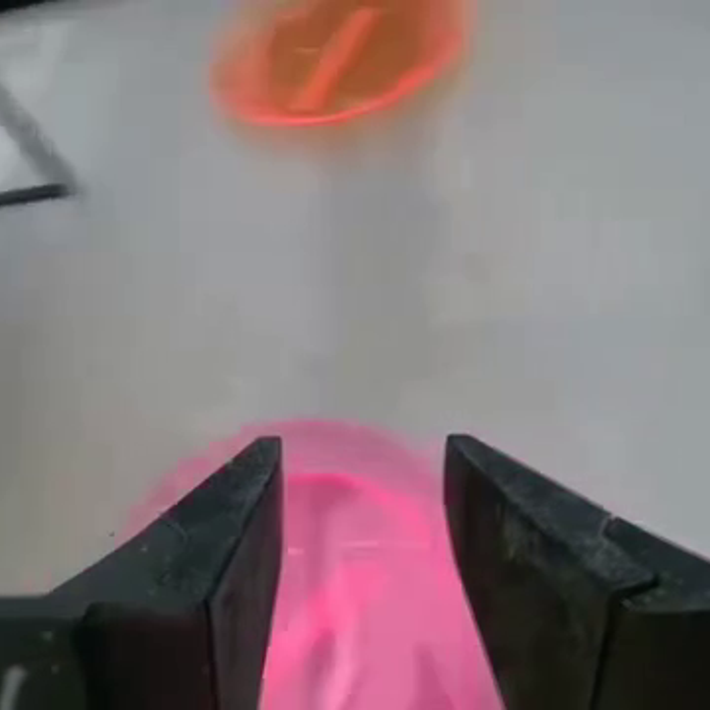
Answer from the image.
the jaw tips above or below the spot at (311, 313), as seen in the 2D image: below
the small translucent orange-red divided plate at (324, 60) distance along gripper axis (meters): 0.321
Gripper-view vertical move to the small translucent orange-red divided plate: up
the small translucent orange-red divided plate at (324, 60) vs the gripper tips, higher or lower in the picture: higher
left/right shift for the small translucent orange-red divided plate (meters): 0.002 to the left
